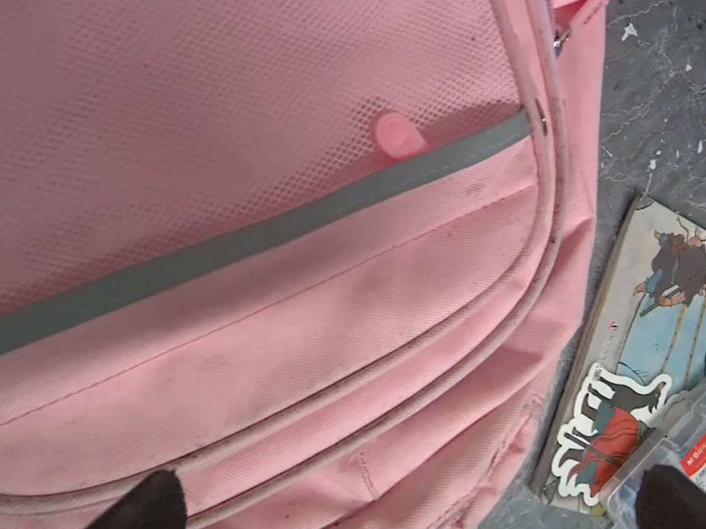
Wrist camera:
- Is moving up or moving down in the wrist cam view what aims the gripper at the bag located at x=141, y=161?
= up
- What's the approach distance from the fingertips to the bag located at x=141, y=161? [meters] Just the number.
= 0.070
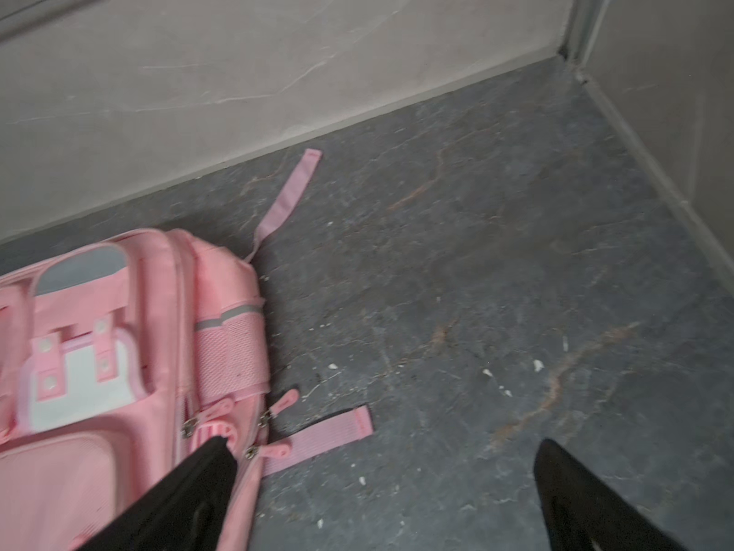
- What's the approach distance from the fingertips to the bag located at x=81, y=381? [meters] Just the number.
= 0.155
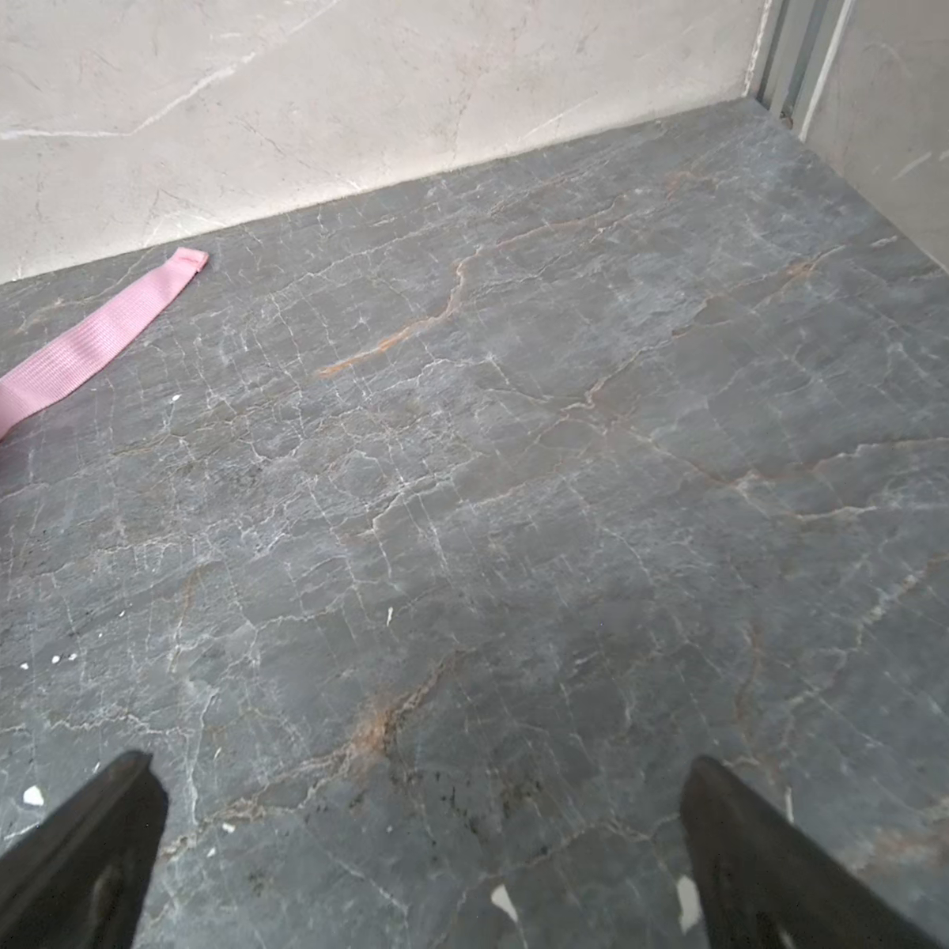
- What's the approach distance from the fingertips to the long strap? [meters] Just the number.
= 0.253
